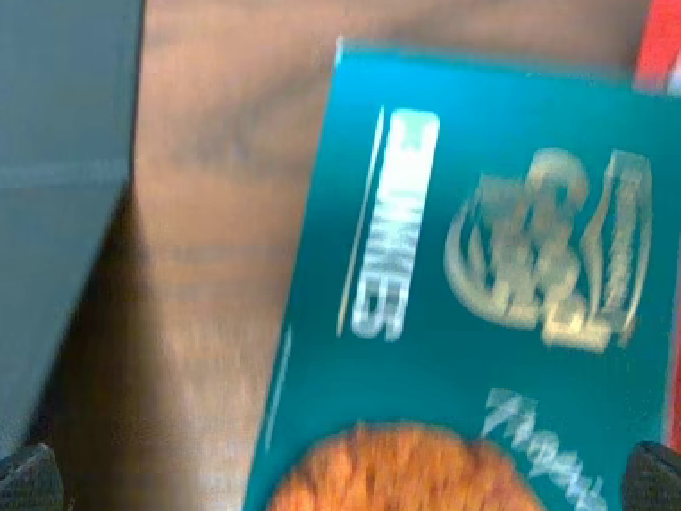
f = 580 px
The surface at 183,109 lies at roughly 187 mm from the camera.
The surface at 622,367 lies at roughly 111 mm from the camera.
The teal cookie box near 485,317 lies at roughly 117 mm from the camera.
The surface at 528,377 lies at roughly 113 mm from the camera.
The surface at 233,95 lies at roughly 186 mm from the camera.
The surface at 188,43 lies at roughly 193 mm from the camera.
